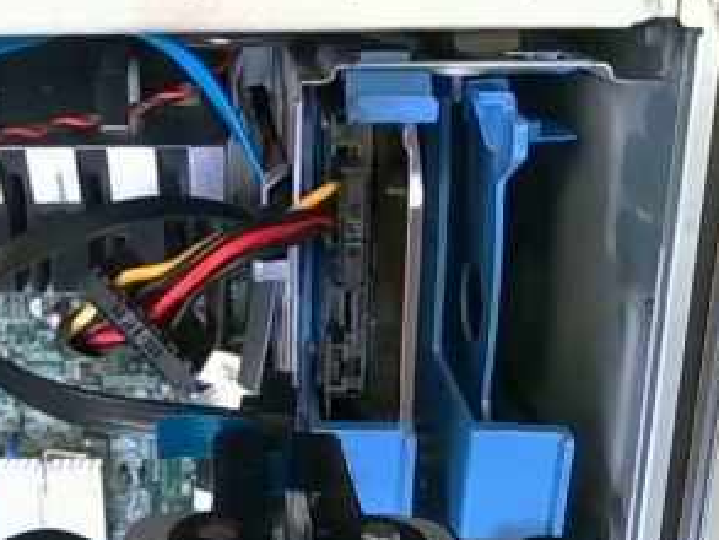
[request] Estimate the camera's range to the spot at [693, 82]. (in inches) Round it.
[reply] 7 in.
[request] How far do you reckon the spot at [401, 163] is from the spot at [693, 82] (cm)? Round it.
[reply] 5 cm.
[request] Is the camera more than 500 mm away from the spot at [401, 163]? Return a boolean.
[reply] False
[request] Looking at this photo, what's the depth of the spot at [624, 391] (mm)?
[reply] 214 mm.
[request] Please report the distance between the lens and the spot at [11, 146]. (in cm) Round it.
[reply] 23 cm.
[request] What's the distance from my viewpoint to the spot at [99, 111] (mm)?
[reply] 223 mm.
